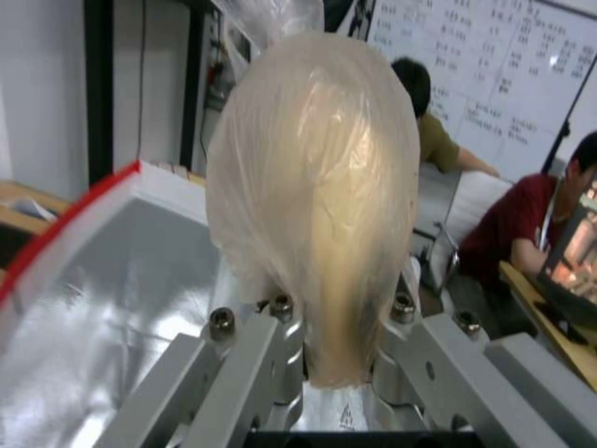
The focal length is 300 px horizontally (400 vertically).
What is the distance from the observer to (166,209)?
30.8cm

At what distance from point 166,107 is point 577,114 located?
2.743 meters

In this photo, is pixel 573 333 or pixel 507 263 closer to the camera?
pixel 573 333

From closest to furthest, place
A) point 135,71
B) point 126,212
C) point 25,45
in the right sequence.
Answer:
point 126,212
point 25,45
point 135,71

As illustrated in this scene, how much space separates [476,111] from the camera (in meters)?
2.210

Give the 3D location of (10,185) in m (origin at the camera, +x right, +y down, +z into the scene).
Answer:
(-0.576, -0.058, 0.596)

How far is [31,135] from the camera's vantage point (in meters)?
0.642

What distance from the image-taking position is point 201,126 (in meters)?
1.501

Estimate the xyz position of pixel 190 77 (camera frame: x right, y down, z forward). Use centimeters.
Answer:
(-41.5, -42.3, 115.1)

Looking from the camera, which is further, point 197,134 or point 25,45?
point 197,134

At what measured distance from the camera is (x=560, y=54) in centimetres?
204.1

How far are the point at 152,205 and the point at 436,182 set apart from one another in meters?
1.742

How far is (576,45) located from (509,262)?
1.564 meters

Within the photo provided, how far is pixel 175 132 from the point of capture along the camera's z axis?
4.223 feet

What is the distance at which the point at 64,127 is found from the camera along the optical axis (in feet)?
2.346

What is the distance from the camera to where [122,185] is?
28.3 centimetres

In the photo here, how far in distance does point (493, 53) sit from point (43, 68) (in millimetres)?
2487

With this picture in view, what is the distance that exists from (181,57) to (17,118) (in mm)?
682

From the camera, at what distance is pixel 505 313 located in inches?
56.26

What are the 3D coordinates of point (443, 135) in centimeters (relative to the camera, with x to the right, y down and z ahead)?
(72.8, -33.6, 150.7)

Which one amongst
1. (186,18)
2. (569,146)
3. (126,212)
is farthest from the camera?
(569,146)

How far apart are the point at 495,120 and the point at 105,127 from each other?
2.472 m

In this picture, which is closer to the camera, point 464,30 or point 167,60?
point 167,60
